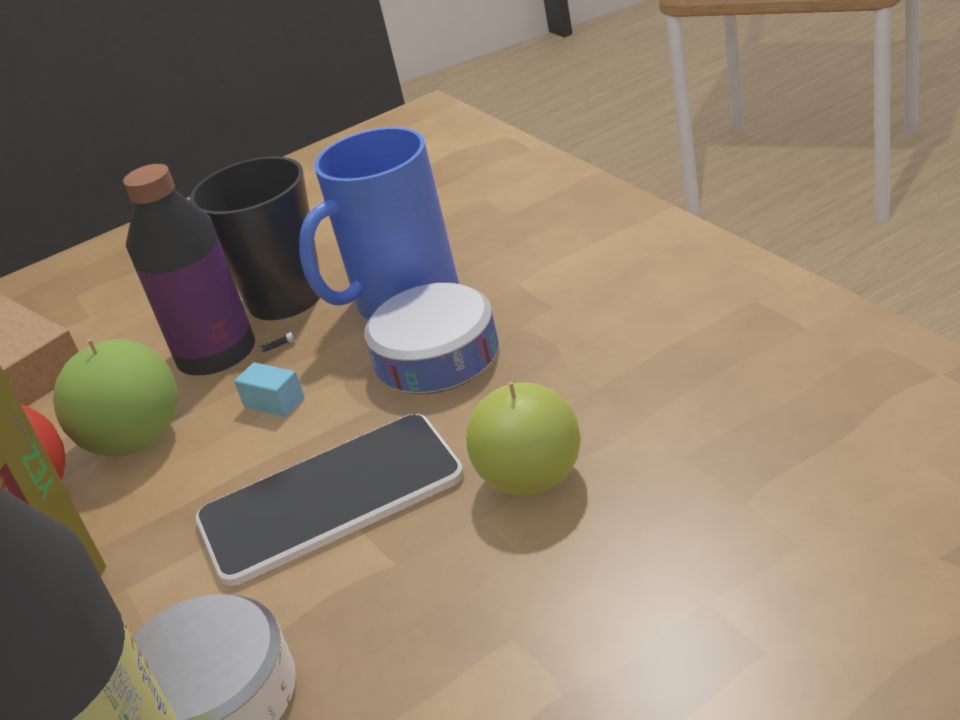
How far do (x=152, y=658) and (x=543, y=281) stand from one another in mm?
395

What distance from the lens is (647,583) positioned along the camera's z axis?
60.0 centimetres

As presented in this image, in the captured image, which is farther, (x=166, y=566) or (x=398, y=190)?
(x=398, y=190)

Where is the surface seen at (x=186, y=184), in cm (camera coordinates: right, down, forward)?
(-29.5, -17.7, 119.9)

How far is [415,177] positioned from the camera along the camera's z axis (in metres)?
0.791

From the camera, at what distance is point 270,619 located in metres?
0.584

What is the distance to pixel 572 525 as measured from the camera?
2.113ft

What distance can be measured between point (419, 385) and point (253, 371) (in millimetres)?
114

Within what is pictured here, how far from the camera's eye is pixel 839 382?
0.697 meters

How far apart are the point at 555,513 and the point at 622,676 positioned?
119mm

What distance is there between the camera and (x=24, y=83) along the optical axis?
1079mm

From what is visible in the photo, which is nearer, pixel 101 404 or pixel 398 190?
pixel 101 404

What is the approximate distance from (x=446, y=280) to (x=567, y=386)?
0.145m

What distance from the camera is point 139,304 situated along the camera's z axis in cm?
93.8

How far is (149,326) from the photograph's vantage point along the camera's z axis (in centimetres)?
90.7

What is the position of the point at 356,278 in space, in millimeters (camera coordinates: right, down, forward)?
(-86, -57, 832)
